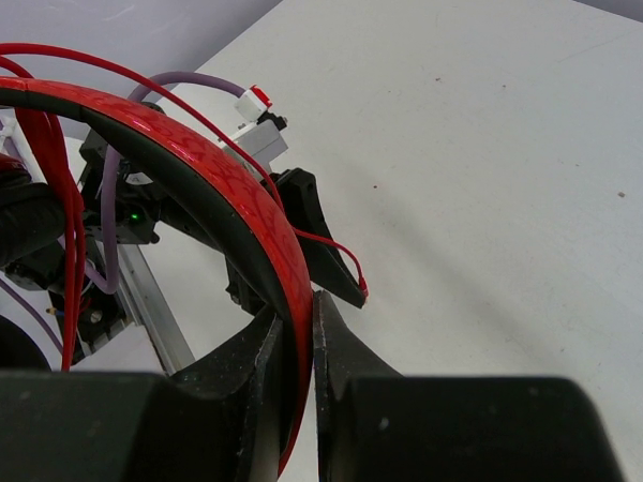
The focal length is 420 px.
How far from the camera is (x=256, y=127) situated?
0.903 ft

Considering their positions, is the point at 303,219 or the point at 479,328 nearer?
the point at 303,219

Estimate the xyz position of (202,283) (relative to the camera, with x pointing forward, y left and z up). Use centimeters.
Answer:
(56.8, 16.2, -5.8)

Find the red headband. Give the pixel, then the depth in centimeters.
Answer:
(220, 166), 11.0 centimeters

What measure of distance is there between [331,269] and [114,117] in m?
0.263

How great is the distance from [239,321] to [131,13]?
0.592 meters

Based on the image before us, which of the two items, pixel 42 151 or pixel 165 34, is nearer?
pixel 42 151

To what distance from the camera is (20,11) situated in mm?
654

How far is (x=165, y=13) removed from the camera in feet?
2.519

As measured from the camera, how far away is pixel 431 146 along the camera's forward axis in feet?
1.801

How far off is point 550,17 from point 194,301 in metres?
0.625

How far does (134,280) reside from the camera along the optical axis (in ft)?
2.012

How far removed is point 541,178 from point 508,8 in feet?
1.011

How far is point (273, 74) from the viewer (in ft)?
2.414

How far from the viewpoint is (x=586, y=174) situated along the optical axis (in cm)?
45.9

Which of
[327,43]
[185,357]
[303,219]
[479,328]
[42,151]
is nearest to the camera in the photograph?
[42,151]

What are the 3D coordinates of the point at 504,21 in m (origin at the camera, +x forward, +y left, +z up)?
(0.610, -0.264, 0.317)

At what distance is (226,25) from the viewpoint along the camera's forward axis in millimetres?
841
